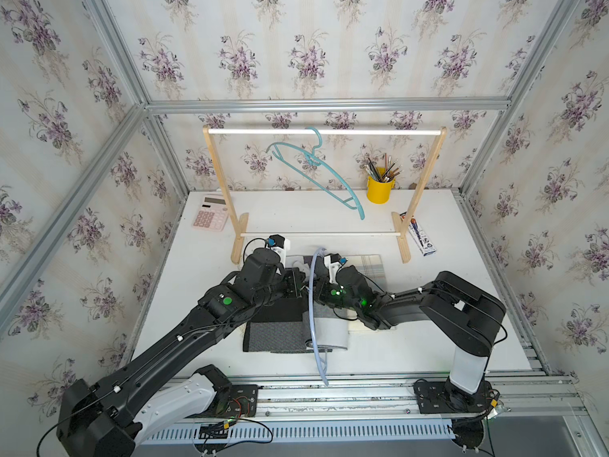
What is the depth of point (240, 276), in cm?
57.1
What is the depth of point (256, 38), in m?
0.843
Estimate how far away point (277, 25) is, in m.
0.822
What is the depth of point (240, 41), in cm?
85.0
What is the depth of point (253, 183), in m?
1.245
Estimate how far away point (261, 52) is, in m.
0.874
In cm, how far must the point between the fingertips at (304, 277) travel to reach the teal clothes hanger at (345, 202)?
23.4
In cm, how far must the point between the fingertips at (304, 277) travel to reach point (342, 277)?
10.4
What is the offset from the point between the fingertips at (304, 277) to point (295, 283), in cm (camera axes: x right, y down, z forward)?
-1.6, -0.9, -10.8
